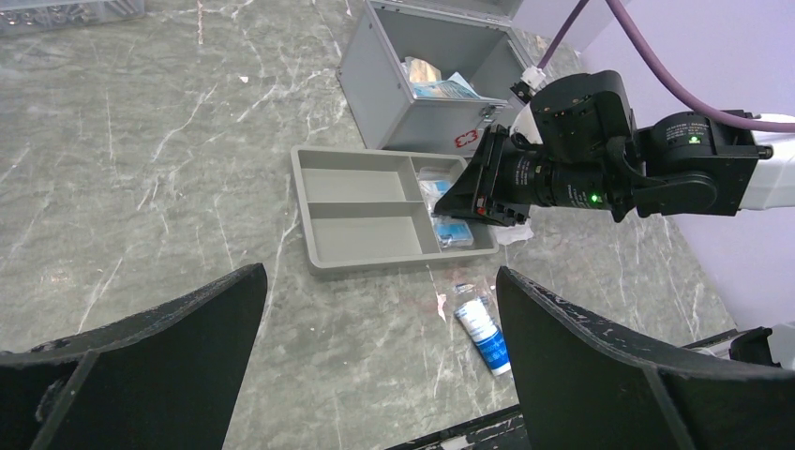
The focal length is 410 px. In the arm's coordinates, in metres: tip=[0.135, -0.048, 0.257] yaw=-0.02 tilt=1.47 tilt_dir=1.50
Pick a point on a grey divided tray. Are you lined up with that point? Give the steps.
Grey divided tray: at (368, 229)
Going straight down, the gripper lands at: (258, 391)
Offset right in the image ≈ 0.089 m
Offset up in the image ≈ 0.183 m
Image right, in the arm's axes = (cos(yaw), sin(yaw)) = (cos(-0.02), sin(-0.02)) = (1.000, -0.020)
Image up, in the arm's axes = (-sin(yaw), cos(yaw)) = (0.020, 1.000)
Move = offset right × image right + offset up × image up = 0.089 × (1.000, -0.020) + 0.183 × (0.020, 1.000) = (0.093, 0.181) m
Goal = tip + move = (0.135, -0.048) + (0.093, 0.181) = (0.228, 0.133) m
Length of the move = √(0.093² + 0.181²) = 0.203 m
Lined up (within 0.02 m)? 0.203 ≥ 0.02, so no
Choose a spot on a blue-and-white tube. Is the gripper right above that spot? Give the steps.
Blue-and-white tube: at (472, 316)
Going straight down, the gripper lands at: (258, 391)
Offset right in the image ≈ 0.205 m
Offset up in the image ≈ 0.090 m
Image right, in the arm's axes = (cos(yaw), sin(yaw)) = (cos(-0.02), sin(-0.02)) = (1.000, -0.020)
Image up, in the arm's axes = (-sin(yaw), cos(yaw)) = (0.020, 1.000)
Move = offset right × image right + offset up × image up = 0.205 × (1.000, -0.020) + 0.090 × (0.020, 1.000) = (0.207, 0.086) m
Goal = tip + move = (0.135, -0.048) + (0.207, 0.086) = (0.342, 0.038) m
Length of the move = √(0.207² + 0.086²) = 0.224 m
Lined up (within 0.02 m)? 0.224 ≥ 0.02, so no
